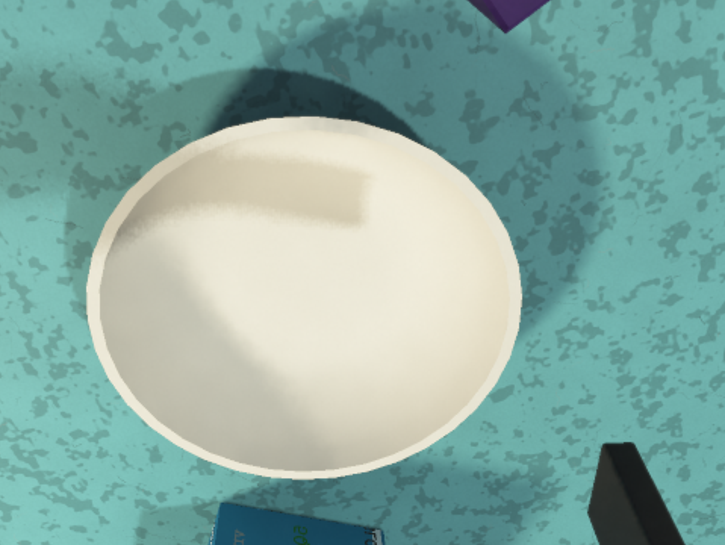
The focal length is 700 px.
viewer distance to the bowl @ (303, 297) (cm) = 19.7
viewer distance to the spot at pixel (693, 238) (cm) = 20.0
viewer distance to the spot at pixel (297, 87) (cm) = 17.1
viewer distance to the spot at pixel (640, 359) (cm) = 22.2
